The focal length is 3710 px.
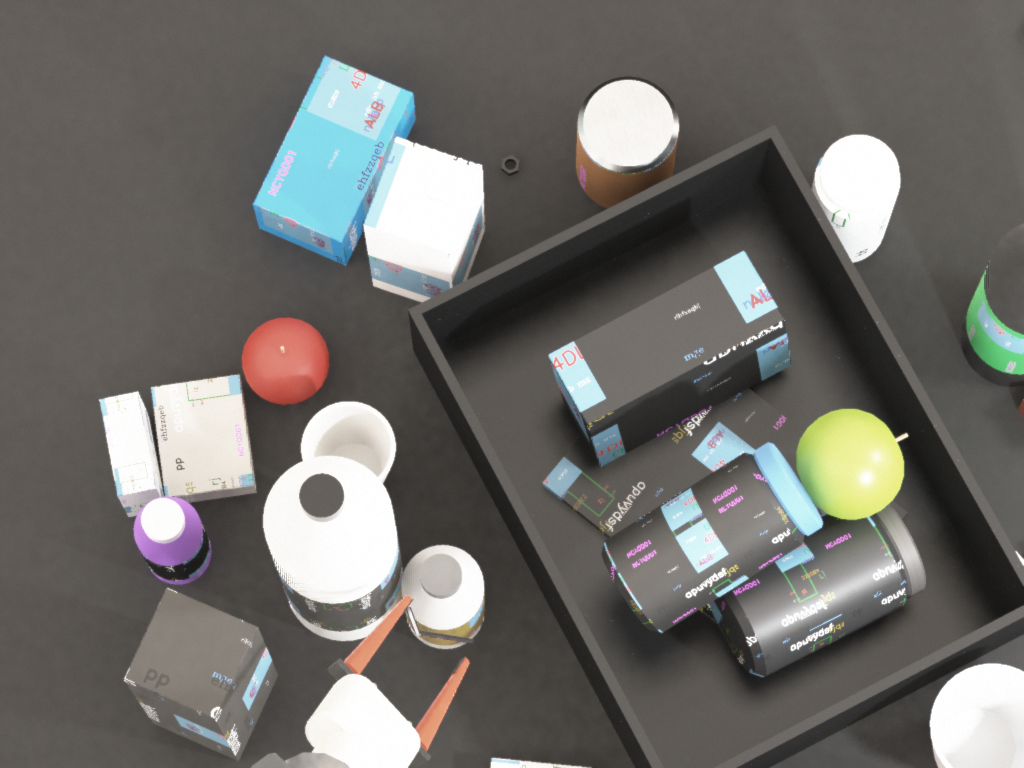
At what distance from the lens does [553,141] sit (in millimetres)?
2818

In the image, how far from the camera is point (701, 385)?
2698 mm

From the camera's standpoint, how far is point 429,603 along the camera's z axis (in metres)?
2.618

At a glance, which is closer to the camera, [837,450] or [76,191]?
[837,450]

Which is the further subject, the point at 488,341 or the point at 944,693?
the point at 488,341

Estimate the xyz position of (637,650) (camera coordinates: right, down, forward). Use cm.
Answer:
(9.2, 19.6, 272.3)

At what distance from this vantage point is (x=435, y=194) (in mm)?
2633

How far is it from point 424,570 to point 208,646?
6.79 inches

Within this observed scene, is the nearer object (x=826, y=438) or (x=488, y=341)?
(x=826, y=438)

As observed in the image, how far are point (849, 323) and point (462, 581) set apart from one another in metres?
0.364

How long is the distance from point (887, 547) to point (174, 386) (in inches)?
21.27

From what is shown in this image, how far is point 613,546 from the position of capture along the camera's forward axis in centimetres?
260.8

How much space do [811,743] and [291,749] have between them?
1.244ft

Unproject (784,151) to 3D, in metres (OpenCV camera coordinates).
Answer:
(0.198, -0.169, 2.690)

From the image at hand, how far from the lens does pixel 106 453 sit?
276.3 cm

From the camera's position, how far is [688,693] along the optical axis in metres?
2.715

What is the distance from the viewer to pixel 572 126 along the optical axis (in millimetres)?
2821
